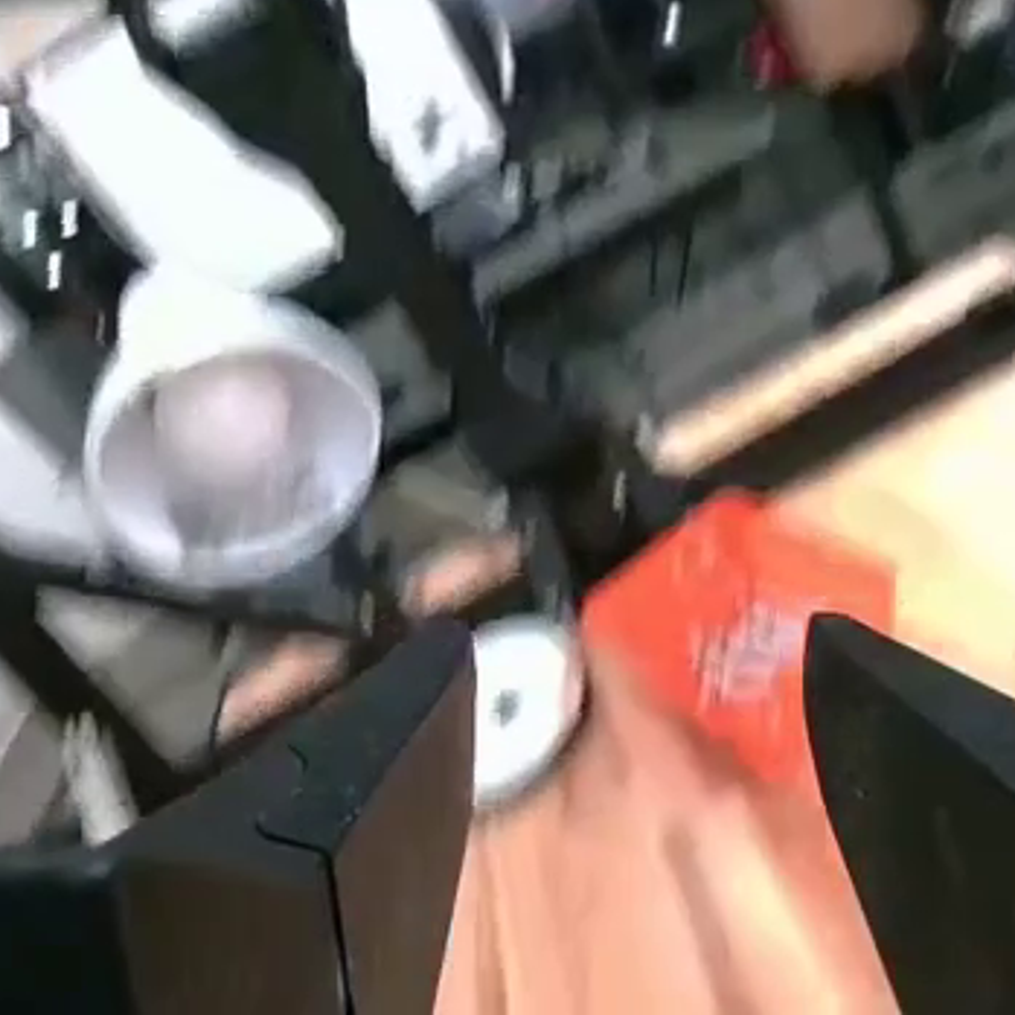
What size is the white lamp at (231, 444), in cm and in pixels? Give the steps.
True span ≈ 14.4 cm
Edge pixels: (189, 586), (275, 299)
Span in pixels = √((275 − 189)² + (586 − 299)²) = 300 px
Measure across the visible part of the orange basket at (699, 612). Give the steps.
True span ≈ 11.8 cm
Edge pixels: (686, 714), (785, 523)
Span in pixels = √((785 − 686)² + (714 − 523)²) = 215 px
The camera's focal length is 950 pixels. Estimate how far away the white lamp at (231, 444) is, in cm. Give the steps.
Depth = focal length × true span / span in pixels = 950 × 14.4 / 300 = 45.6 cm
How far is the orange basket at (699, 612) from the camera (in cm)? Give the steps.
Depth = focal length × true span / span in pixels = 950 × 11.8 / 215 = 52.1 cm
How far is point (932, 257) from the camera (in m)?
3.058
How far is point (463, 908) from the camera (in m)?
0.478
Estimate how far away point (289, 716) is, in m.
0.700
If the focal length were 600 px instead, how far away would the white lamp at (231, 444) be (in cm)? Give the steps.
Depth = focal length × true span / span in pixels = 600 × 14.4 / 300 = 28.8 cm
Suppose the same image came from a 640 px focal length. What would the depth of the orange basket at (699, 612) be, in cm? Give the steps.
Depth = focal length × true span / span in pixels = 640 × 11.8 / 215 = 35.1 cm
